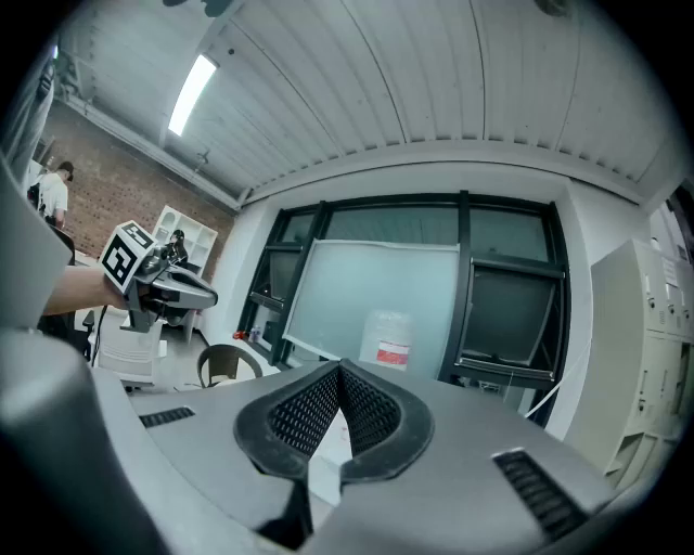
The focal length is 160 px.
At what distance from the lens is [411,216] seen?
1.58 metres

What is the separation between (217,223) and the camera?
8.192ft

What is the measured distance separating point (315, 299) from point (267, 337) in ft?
3.14

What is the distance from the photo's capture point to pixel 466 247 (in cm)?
110.9

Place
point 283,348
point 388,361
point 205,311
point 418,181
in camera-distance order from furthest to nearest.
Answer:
point 205,311, point 283,348, point 418,181, point 388,361

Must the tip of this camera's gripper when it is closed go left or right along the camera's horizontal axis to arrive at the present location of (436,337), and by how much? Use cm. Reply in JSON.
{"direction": "right", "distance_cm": 70.7}

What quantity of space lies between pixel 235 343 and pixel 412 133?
3152 mm

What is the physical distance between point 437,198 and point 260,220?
2.36 m

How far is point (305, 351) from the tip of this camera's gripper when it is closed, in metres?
1.81

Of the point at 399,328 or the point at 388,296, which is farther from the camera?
the point at 388,296

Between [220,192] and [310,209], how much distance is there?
5.408ft

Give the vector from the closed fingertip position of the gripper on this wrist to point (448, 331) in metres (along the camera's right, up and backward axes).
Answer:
(0.791, -0.357, -0.992)

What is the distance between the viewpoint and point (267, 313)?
2.13 m

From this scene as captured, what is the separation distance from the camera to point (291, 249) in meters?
2.07

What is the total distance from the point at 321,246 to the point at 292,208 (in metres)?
1.06

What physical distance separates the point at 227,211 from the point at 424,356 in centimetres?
373.9

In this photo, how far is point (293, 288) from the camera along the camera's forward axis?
1854 millimetres

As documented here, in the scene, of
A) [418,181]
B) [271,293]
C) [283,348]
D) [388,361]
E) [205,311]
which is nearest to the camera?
[388,361]

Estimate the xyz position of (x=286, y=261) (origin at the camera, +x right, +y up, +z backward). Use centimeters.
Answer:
(-79.5, 21.4, -213.6)

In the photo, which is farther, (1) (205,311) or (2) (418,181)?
(1) (205,311)

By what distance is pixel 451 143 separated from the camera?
1.03 metres

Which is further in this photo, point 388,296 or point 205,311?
point 205,311

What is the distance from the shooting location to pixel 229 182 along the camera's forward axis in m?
2.35

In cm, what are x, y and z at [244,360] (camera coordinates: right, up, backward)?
(-89.1, -73.2, -122.1)

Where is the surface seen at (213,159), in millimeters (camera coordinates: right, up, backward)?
(-2027, 1804, -1765)

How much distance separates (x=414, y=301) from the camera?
1279 millimetres

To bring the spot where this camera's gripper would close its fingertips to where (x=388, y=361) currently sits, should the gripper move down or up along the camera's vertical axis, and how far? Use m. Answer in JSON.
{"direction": "down", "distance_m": 0.347}
